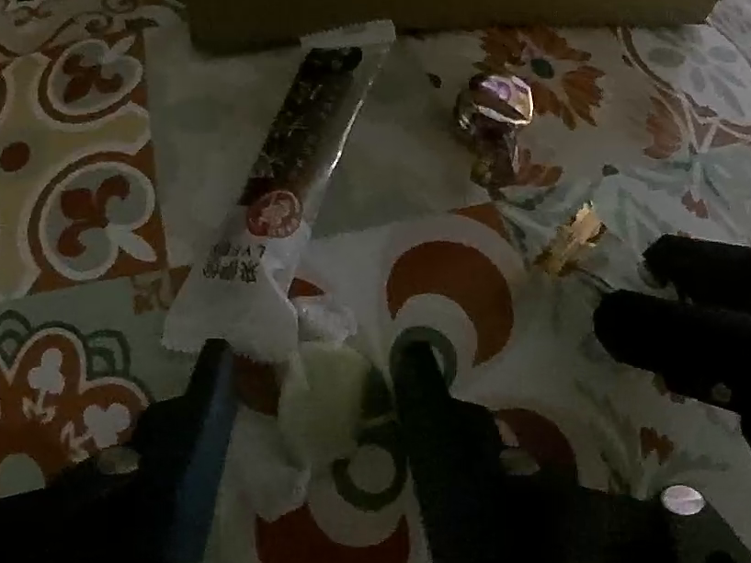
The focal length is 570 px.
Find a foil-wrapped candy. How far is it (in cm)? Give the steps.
Location: (494, 109)
Edge pixels: (494, 74), (494, 189)
Apparent size = 189 - 74 = 115 px
Real size ≈ 3.4 cm
Distance from the camera = focal length · real size / apparent size = 570 · 3.4 / 115 = 16.9 cm
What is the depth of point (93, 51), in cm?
18.5
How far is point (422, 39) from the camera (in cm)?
19.3
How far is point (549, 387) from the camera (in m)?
0.13
